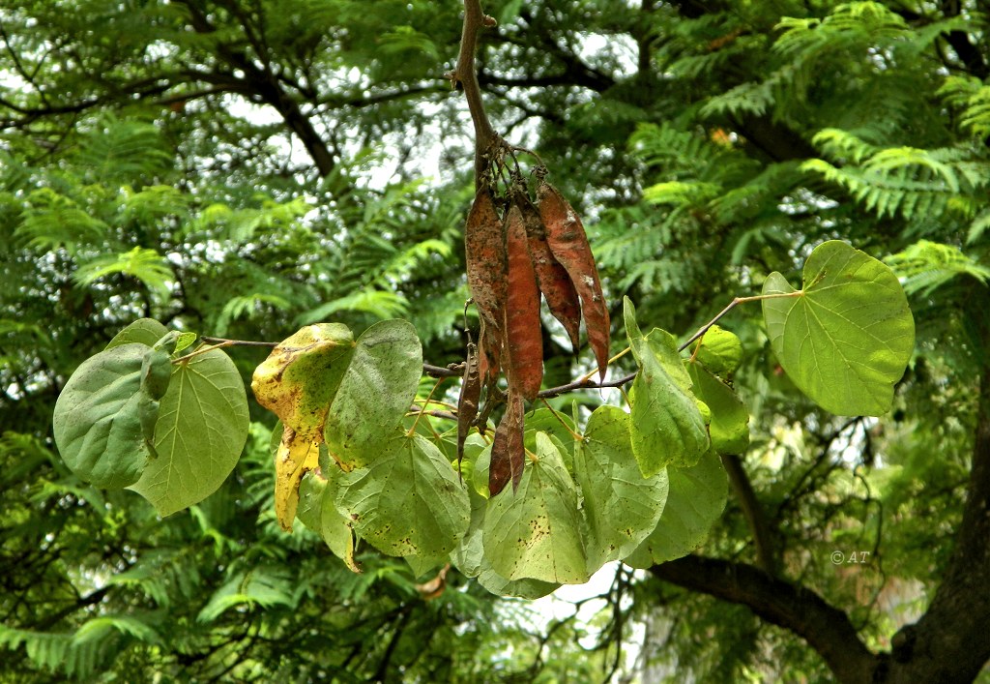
Prompt: What's the depth of the cluster of pods on stalk at (510, 305) in this frame?
Response: approximately 70 centimetres

Prompt: distance camera the broad round leaf at (842, 329)
Response: approximately 83 centimetres

Prompt: what depth is the yellowing leaf at (301, 402) at
Response: approximately 76 centimetres

Prompt: How much farther into the scene does the spot at (221, 412) lie than the brown seed pod at (523, 312)?
Response: approximately 12 centimetres

Prompt: What's the z-distance of the spot at (365, 372) from the camera?
Response: approximately 74 centimetres

